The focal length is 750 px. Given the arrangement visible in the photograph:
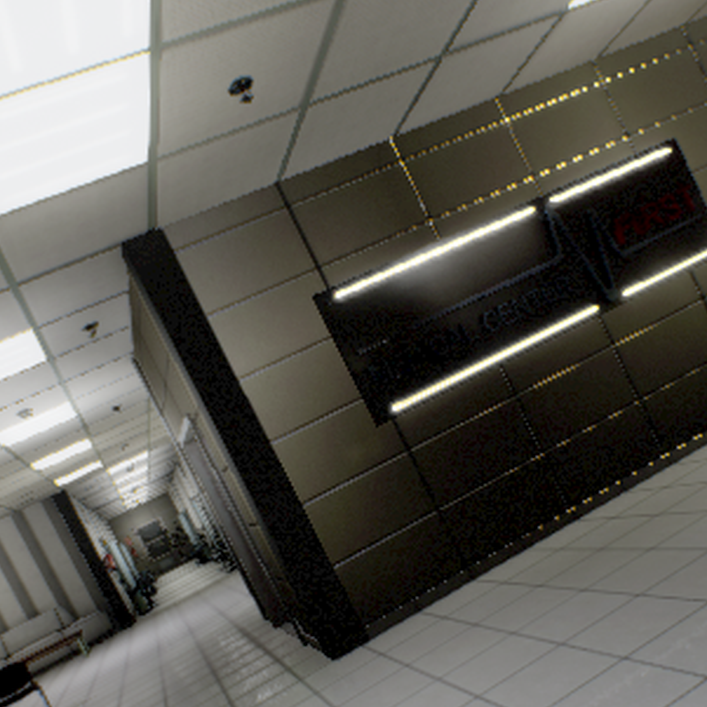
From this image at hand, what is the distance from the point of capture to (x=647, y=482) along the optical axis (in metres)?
5.99

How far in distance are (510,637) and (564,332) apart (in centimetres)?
296

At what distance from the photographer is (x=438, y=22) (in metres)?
4.84

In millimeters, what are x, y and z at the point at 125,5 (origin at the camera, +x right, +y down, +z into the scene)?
(-913, -1334, 3324)

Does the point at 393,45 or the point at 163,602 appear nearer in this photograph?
the point at 393,45

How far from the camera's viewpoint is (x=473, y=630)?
430cm

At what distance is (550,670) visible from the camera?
3.22 m

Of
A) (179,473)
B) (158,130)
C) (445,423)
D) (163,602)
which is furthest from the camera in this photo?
(179,473)

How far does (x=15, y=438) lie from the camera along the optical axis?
9.23 metres

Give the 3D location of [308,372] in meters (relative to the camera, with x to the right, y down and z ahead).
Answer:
(-0.33, 0.18, 5.58)

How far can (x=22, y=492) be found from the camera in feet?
44.0

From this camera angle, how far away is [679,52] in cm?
722

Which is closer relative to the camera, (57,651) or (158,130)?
(158,130)

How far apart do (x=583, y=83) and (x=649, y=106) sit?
64 cm

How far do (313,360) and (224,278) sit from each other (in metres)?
0.86

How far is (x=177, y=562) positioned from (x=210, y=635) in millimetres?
25618

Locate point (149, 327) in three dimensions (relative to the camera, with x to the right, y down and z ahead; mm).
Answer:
(-1679, -158, 6295)

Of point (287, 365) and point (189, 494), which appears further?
point (189, 494)

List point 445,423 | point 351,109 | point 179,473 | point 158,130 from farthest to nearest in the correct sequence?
point 179,473 > point 445,423 > point 351,109 > point 158,130

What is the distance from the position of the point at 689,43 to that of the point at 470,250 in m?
2.96

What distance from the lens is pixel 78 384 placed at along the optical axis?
8339 mm

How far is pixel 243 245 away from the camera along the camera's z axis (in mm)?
5695

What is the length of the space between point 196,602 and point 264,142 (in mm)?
10821
